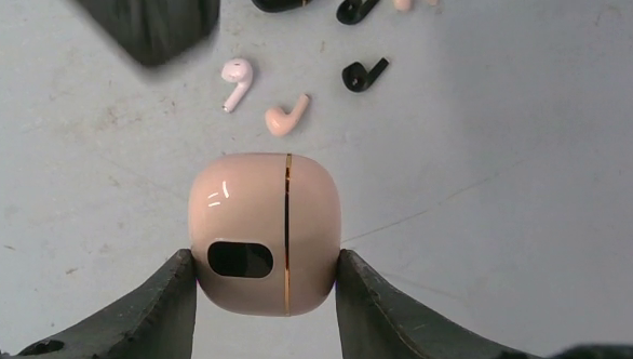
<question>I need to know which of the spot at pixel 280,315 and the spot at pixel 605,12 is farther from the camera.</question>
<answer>spot at pixel 605,12</answer>
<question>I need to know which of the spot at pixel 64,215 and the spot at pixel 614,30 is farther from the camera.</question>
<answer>spot at pixel 614,30</answer>
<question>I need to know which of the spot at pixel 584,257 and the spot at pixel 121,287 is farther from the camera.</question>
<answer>spot at pixel 584,257</answer>
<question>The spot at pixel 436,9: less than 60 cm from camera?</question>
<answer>yep</answer>
